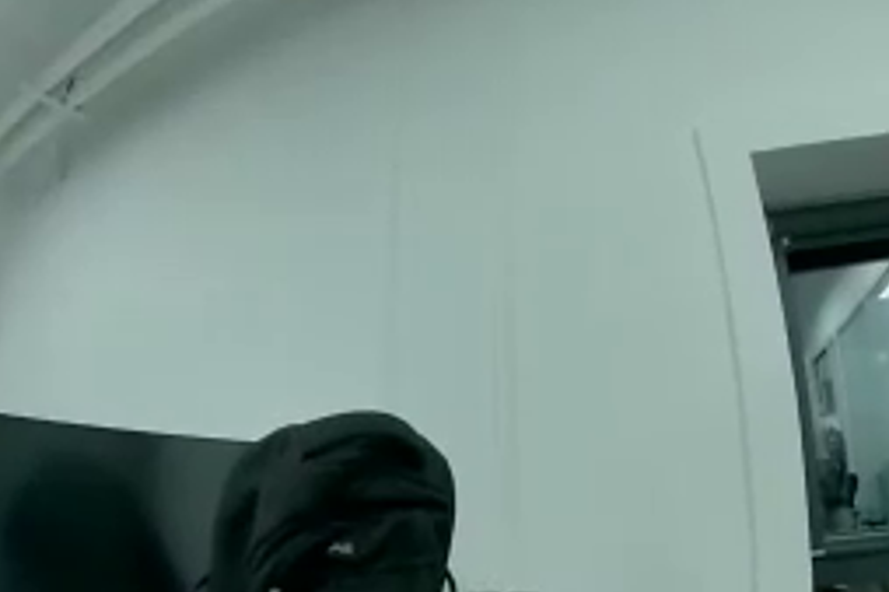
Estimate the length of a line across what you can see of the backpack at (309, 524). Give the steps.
Actual size ≈ 29.8 cm
Endpoints: (210, 549), (451, 489)
Size in pixels = √((451 − 210)² + (549 − 489)²) = 248 px
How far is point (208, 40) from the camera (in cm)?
213.2
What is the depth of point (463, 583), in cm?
107.1
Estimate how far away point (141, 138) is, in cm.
213.9
